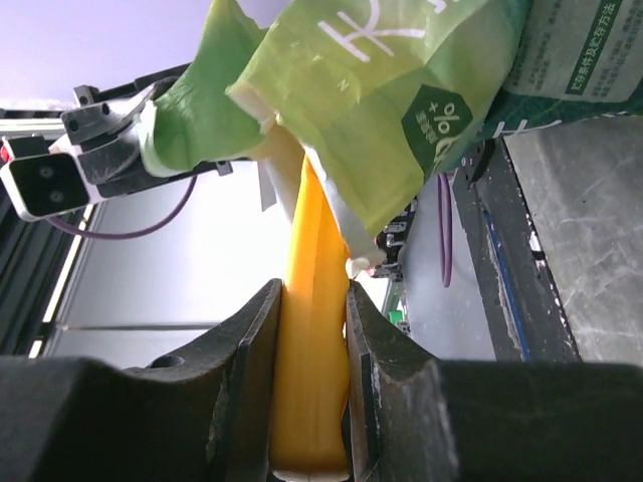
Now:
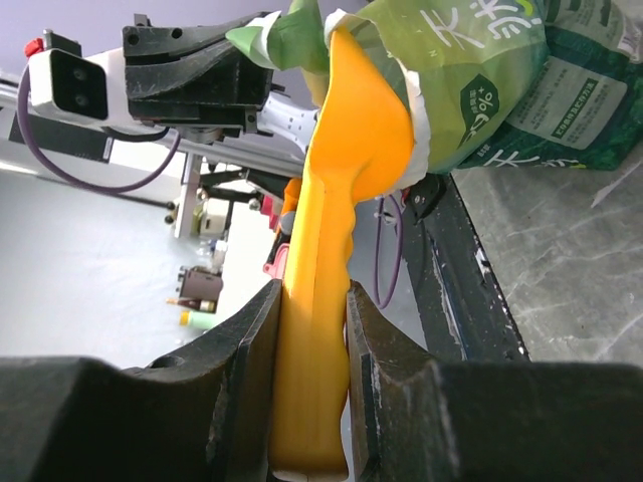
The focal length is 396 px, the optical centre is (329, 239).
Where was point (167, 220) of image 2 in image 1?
hidden
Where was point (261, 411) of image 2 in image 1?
on the gripper
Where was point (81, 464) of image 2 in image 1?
on the gripper
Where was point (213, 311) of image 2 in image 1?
hidden
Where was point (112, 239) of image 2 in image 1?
[231, 202]
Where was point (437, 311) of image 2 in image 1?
[496, 302]
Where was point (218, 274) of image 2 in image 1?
hidden
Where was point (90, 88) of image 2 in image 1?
[62, 181]
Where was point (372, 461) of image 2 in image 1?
on the gripper
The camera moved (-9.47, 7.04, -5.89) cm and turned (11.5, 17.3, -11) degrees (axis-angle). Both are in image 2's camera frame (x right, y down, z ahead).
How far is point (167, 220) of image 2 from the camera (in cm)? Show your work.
In image 1: hidden, so can't triangulate
Estimated depth ~ 323.5 cm
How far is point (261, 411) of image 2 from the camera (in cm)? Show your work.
In image 1: it moves with the camera, so can't triangulate
Estimated depth ~ 9.5 cm
